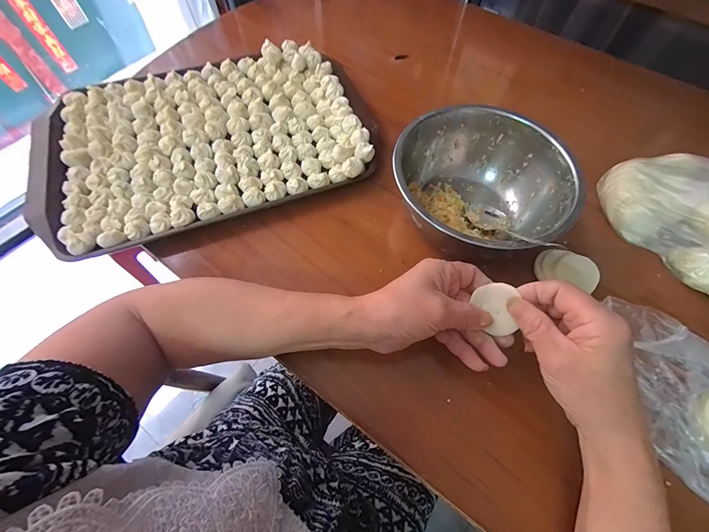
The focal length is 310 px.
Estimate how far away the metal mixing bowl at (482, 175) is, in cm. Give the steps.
Edges: (395, 182), (583, 182)
Actual span ≈ 21.3 cm
Span in pixels = 583 - 395 = 188 px
Distance = focal length × actual span / span in pixels = 310 × 21.3 / 188 = 35.1 cm
